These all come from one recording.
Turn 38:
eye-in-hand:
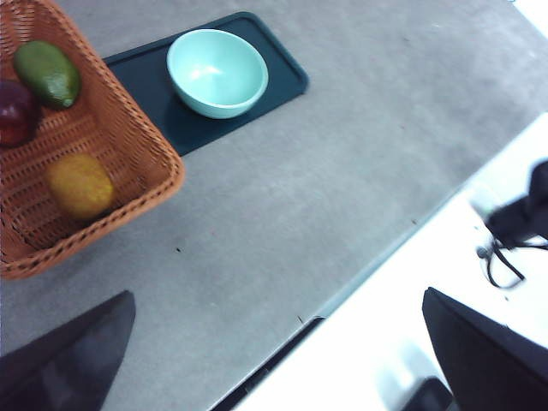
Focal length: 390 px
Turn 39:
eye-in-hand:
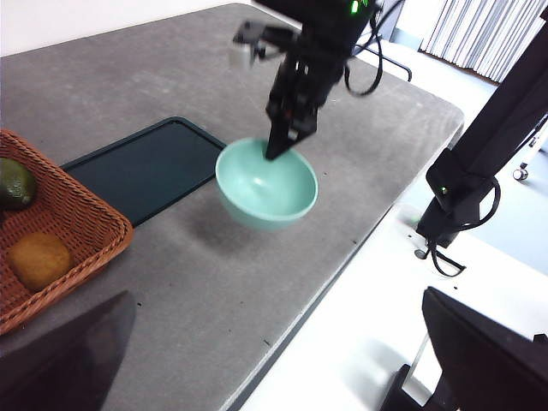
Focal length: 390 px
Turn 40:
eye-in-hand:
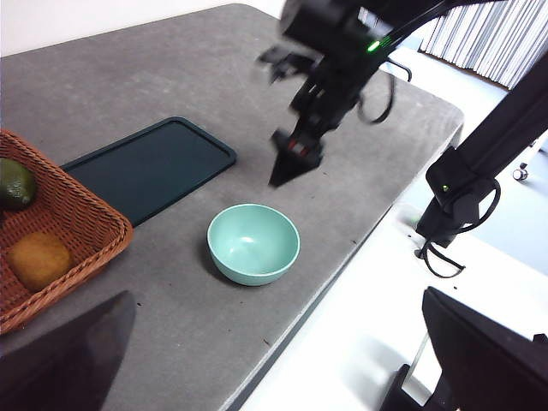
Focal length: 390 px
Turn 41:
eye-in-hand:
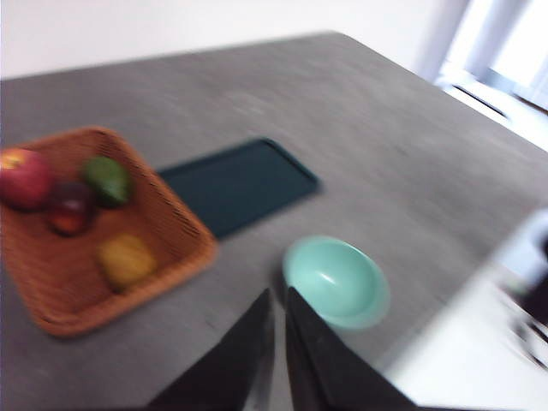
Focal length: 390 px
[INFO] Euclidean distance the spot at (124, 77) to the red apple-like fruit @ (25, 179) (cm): 41.6
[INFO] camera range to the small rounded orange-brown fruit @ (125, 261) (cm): 43.0
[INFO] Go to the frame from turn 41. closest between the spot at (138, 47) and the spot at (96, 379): spot at (96, 379)
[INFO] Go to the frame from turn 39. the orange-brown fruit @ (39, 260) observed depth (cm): 42.0
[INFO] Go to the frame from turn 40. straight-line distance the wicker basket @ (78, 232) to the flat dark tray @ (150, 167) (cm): 16.9
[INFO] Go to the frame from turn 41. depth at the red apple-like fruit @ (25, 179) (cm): 46.7
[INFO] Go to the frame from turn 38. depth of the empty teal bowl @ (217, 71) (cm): 53.4
